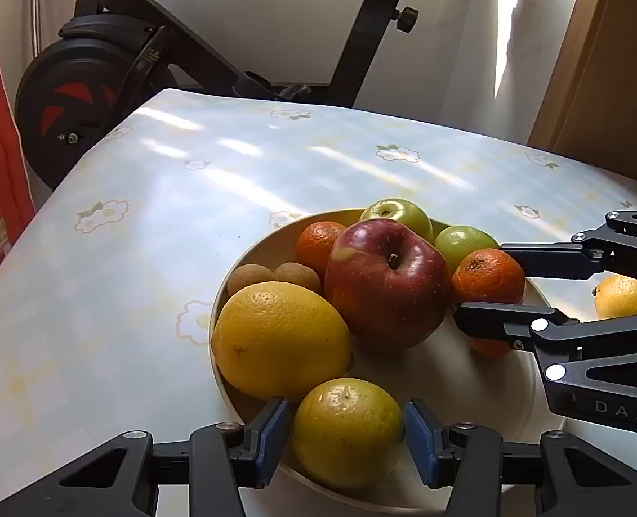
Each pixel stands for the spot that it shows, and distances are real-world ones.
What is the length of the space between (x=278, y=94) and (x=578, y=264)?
1.989 feet

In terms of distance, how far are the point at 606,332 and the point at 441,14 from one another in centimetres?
103.6

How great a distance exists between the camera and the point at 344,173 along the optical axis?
0.365m

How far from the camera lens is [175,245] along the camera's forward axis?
0.904 feet

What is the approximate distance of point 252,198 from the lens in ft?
1.063

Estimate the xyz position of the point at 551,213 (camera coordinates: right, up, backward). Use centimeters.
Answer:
(22.3, 4.9, -36.1)

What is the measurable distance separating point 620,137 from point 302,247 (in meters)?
0.533

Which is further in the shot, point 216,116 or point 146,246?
point 216,116

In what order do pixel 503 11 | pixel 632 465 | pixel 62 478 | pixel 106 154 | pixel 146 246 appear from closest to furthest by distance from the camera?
1. pixel 62 478
2. pixel 632 465
3. pixel 146 246
4. pixel 106 154
5. pixel 503 11

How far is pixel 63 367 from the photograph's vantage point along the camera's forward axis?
0.197 meters

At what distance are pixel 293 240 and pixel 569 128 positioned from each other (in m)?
0.462

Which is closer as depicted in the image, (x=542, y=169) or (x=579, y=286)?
(x=579, y=286)

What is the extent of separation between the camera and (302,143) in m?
0.401

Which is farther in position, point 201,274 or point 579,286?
point 579,286

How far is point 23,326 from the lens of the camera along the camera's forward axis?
214mm

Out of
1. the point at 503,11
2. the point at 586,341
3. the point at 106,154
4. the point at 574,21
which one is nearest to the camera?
the point at 586,341

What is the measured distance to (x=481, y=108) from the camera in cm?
80.7

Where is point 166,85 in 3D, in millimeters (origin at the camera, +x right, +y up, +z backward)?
(-320, 370, -792)

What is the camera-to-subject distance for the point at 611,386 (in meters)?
0.104

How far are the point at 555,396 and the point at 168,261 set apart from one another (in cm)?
23.4

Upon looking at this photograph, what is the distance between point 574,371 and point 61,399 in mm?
235

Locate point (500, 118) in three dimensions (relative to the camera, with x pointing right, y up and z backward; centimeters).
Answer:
(33.2, 27.0, -70.4)

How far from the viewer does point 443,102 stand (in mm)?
1070
